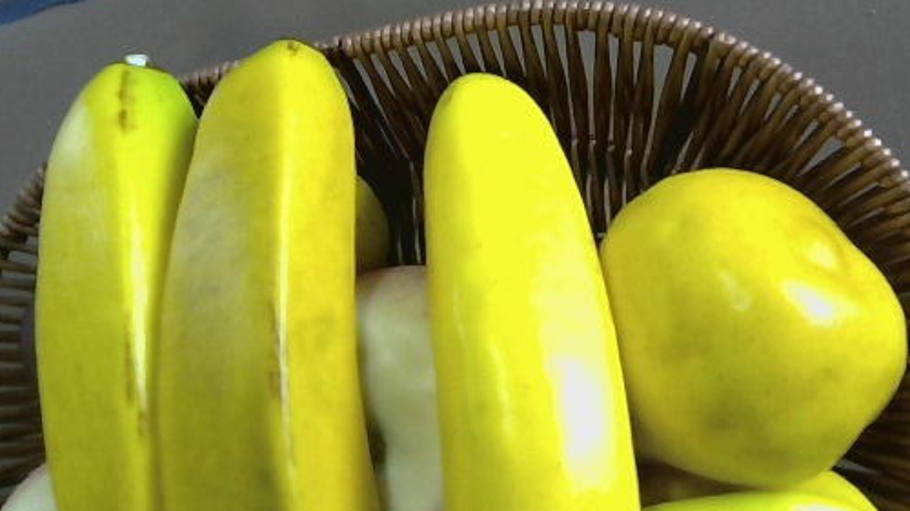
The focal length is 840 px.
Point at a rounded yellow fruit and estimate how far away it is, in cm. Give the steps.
Position in the image: (763, 331)
Edge pixels: (730, 169), (789, 482)
Size in the image = √((789 − 730)² + (482 − 169)²) = 319 px
True size ≈ 7.3 cm
Depth = focal length × true size ÷ size in the image = 840 × 7.3 ÷ 319 = 19.2 cm
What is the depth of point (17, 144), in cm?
33.1
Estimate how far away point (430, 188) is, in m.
0.208
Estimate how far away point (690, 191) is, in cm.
20.2
